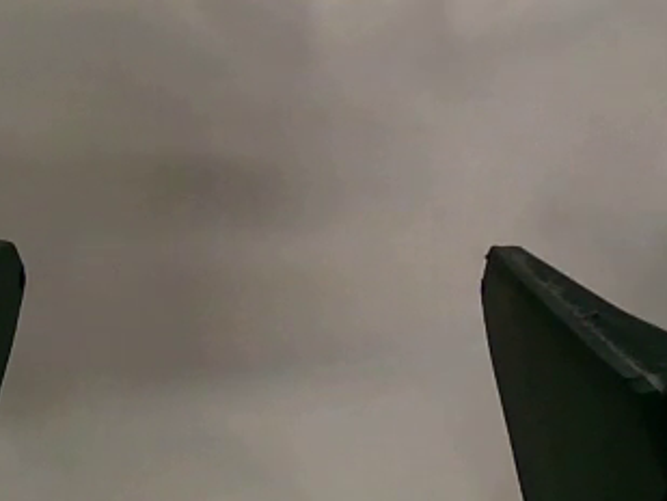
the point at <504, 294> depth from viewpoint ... 14.2 cm
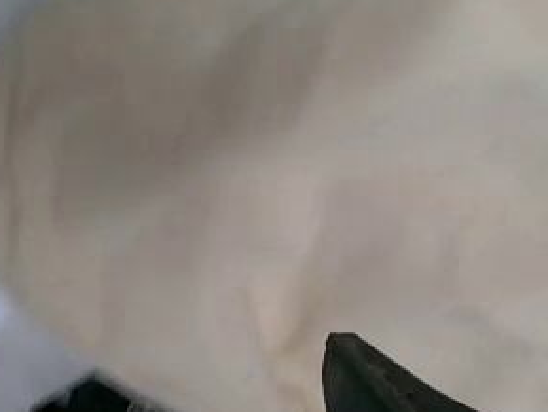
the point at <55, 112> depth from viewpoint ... 27.4 cm
